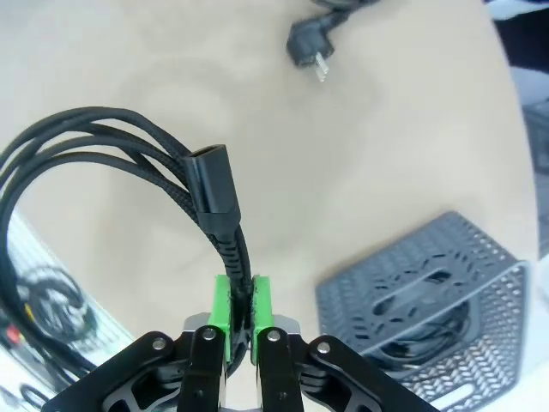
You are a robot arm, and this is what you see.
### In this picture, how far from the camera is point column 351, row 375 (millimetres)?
85 mm

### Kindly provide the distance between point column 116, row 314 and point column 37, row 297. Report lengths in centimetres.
36.3 cm

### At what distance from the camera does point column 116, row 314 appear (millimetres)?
381 mm

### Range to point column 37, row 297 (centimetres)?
54.6 cm

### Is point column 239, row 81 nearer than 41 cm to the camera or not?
yes

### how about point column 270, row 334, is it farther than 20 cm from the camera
no

